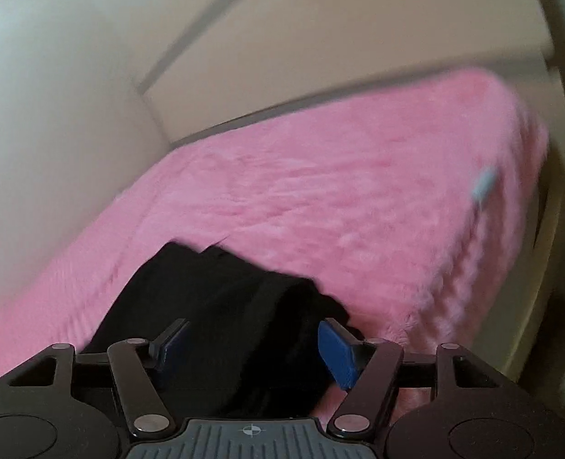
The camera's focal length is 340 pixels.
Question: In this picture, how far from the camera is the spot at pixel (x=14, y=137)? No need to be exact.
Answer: Approximately 1.11 metres.

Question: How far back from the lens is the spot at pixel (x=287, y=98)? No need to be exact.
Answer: Roughly 0.76 metres.

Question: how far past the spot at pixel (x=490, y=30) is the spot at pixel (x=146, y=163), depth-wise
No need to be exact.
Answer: Close to 1.18 metres.

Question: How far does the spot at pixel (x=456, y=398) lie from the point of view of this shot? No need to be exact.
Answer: About 0.06 metres.

